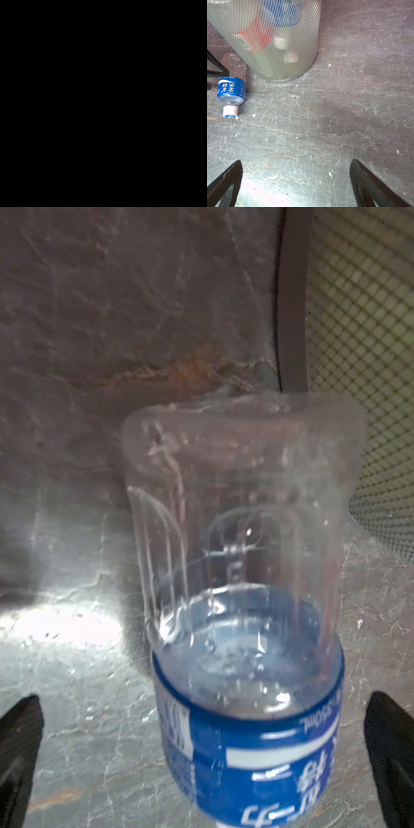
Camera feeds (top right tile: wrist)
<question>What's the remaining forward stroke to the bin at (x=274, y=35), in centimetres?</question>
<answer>15.7 cm</answer>
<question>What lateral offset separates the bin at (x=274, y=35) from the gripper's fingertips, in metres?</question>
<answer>left by 0.031 m</answer>
